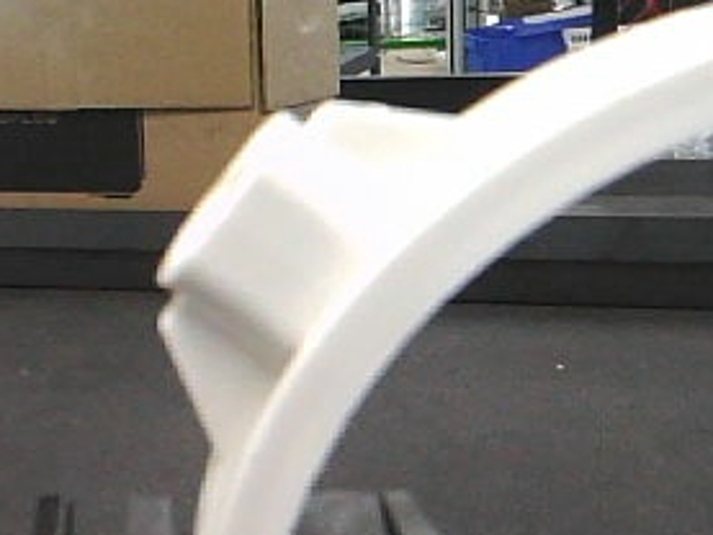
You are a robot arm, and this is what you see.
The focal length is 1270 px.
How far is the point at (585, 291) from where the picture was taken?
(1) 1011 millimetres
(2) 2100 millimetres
(1)
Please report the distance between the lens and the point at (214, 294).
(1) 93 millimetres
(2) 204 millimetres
(1)
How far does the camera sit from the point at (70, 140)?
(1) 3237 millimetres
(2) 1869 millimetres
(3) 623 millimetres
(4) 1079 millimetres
(4)
